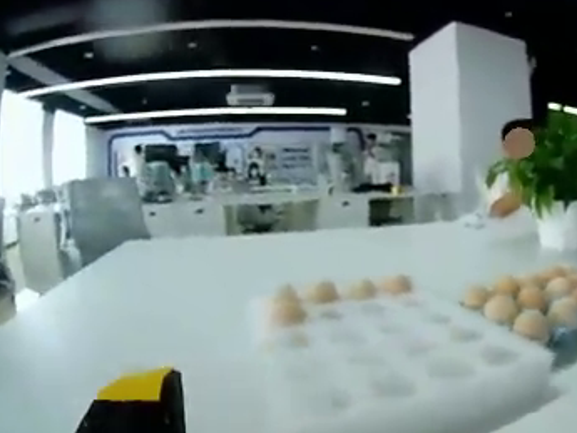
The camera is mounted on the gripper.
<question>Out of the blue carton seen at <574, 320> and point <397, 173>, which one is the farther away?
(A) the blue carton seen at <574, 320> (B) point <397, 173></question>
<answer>(B)</answer>
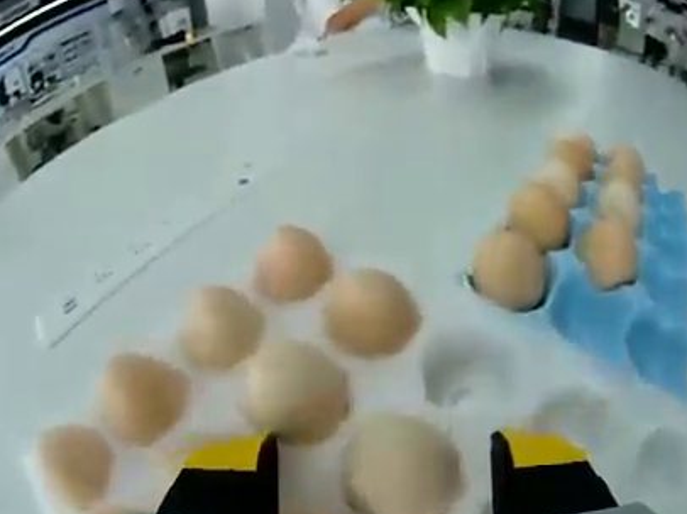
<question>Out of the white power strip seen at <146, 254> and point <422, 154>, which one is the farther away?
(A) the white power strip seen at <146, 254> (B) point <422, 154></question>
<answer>(B)</answer>
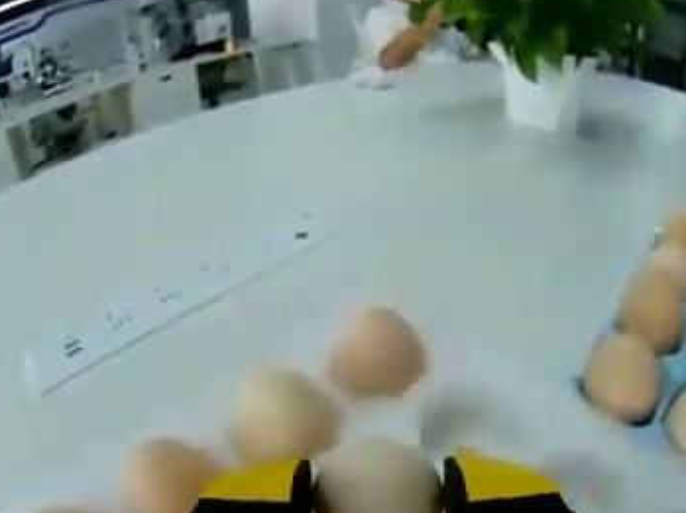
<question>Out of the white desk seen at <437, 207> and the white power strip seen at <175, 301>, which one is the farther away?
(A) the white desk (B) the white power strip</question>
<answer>(A)</answer>
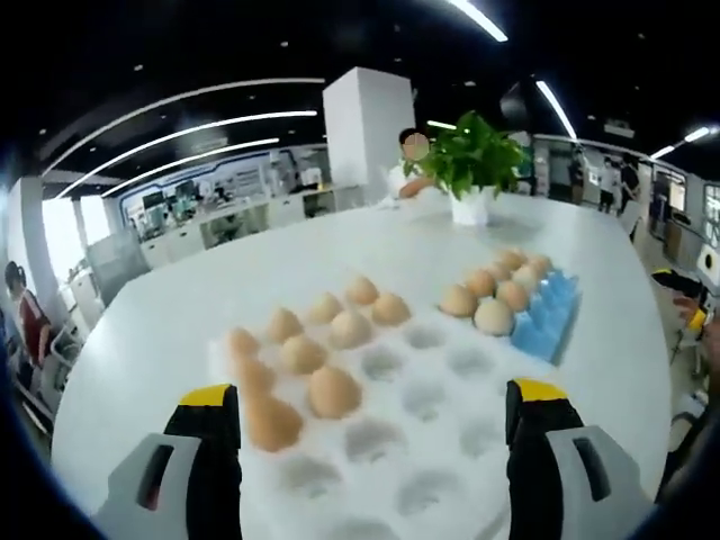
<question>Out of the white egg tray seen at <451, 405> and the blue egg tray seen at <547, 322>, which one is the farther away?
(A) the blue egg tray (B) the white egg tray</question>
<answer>(A)</answer>
